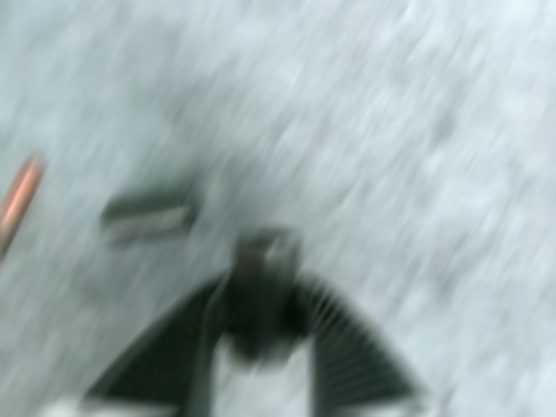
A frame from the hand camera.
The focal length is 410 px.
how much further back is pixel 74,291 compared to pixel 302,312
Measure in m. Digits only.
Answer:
0.057
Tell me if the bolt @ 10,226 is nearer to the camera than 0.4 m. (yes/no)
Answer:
yes
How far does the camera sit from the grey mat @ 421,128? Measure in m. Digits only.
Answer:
0.192
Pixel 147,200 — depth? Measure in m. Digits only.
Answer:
0.172
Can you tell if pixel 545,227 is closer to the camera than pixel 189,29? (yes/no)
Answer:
yes
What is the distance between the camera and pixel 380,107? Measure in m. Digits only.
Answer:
0.195
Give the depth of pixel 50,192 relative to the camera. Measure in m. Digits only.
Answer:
0.186
